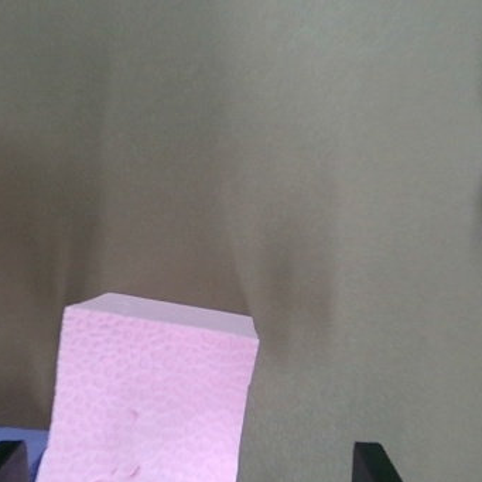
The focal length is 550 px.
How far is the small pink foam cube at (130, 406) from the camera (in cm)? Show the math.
Physical span ~ 5.3 cm
Opposite edges: (54, 394), (242, 425)
Span in the image = sqrt((242 - 54)**2 + (425 - 394)**2) = 191 px
Distance from the camera = focal length * physical span / span in the image = 550 * 5.3 / 191 = 15.3 cm
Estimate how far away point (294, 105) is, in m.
0.22
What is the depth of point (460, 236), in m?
0.22
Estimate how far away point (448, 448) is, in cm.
22.3
